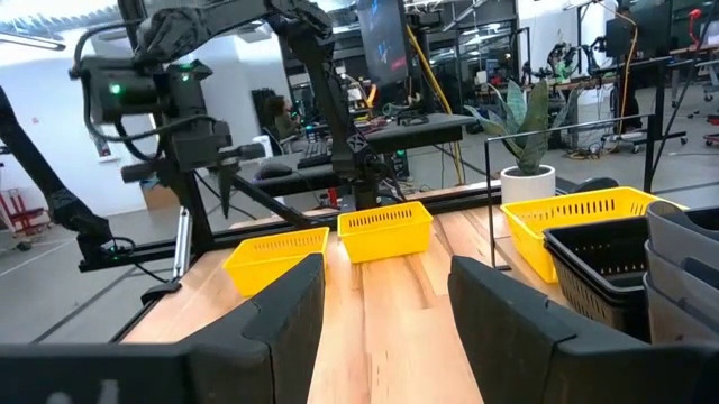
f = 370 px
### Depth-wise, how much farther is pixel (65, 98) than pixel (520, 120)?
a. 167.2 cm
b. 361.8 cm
b

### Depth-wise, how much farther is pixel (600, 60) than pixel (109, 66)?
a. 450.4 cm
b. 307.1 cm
b

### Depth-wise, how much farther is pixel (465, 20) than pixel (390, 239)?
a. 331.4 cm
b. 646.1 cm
a

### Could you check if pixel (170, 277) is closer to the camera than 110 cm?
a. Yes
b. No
a

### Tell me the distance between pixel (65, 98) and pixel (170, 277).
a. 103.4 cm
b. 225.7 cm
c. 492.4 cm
c

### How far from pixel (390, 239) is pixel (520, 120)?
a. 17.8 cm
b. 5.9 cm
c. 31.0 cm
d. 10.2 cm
c

